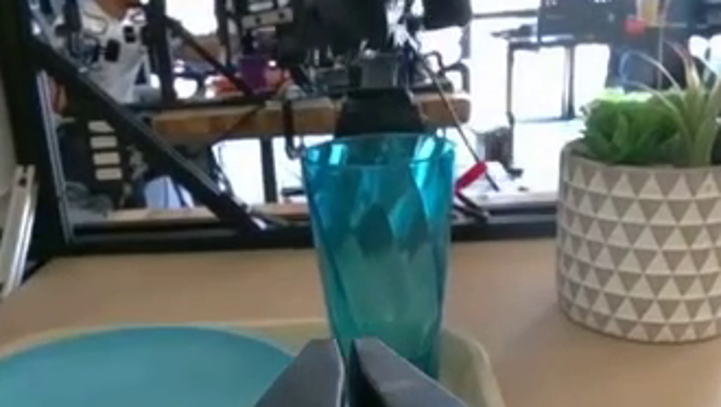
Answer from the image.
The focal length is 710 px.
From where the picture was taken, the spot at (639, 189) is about 0.51 m away.
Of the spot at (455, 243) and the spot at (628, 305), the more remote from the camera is the spot at (455, 243).
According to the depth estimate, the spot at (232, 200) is 0.79 m from the camera.
